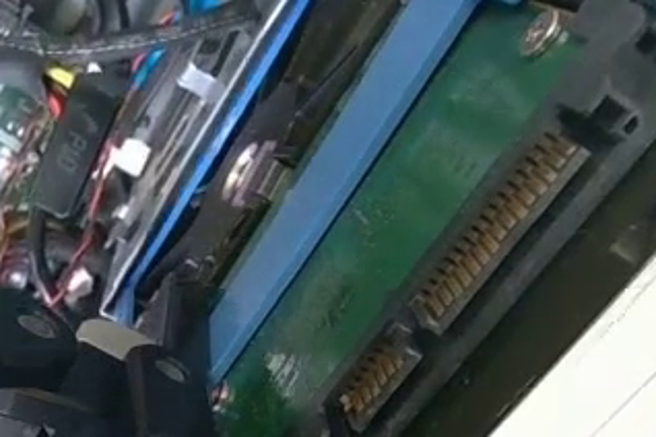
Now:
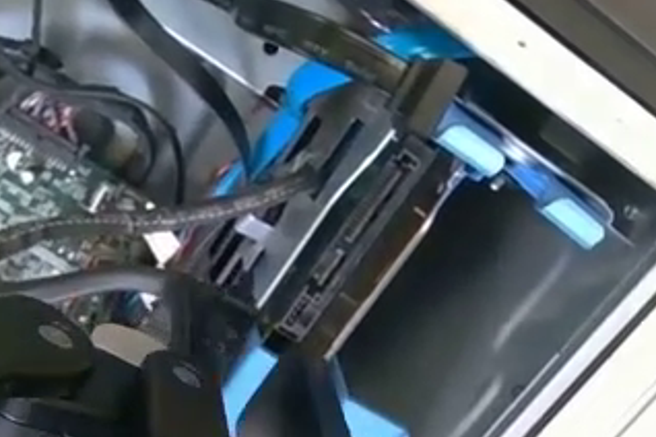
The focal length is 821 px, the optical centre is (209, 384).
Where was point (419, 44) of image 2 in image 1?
out of view
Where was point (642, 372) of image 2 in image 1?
hidden
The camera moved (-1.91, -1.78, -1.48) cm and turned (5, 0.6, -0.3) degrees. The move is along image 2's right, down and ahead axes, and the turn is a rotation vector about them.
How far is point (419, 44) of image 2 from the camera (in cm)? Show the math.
In image 1: out of view, so can't triangulate
Depth ~ 17.3 cm
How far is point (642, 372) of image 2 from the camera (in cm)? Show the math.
In image 1: hidden, so can't triangulate
Depth ~ 38.2 cm
